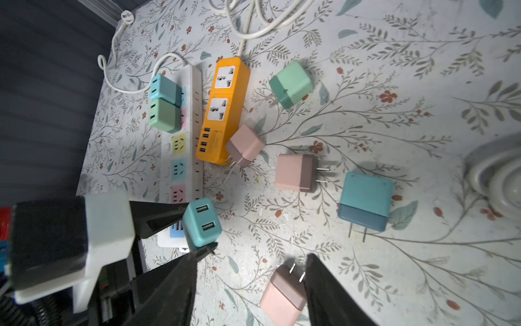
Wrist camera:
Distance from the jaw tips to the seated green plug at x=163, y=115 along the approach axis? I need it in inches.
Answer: Around 9.1 in.
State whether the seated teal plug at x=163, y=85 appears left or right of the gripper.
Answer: Left.
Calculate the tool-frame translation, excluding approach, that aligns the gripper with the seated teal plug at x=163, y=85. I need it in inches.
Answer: 5.9 in to the left, 2.1 in up.
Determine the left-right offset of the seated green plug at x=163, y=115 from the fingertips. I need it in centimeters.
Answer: 14.5 cm to the left.
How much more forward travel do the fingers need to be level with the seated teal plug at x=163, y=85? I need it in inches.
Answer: Around 10.3 in.
